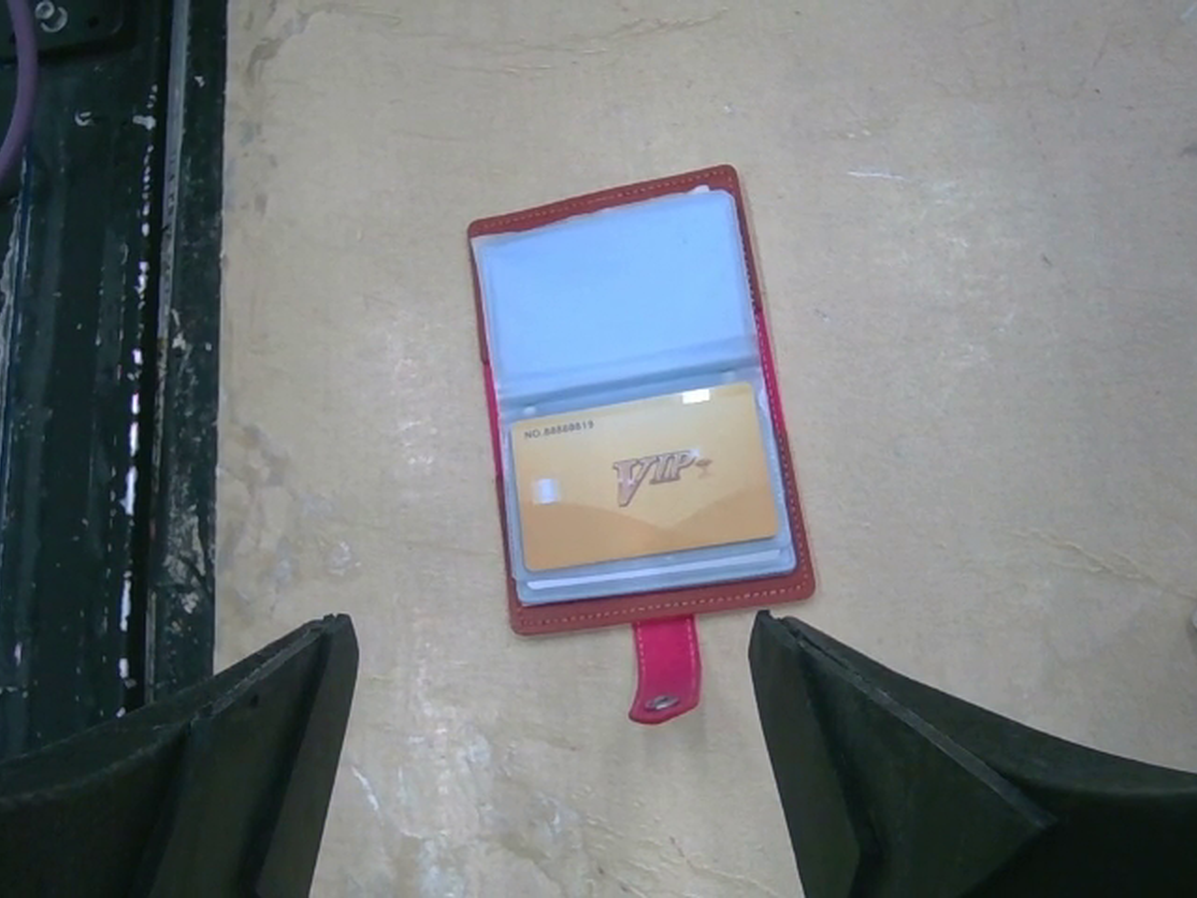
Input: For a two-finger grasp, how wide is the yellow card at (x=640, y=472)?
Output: ~5.3 centimetres
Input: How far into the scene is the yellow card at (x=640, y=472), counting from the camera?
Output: ~27.9 centimetres
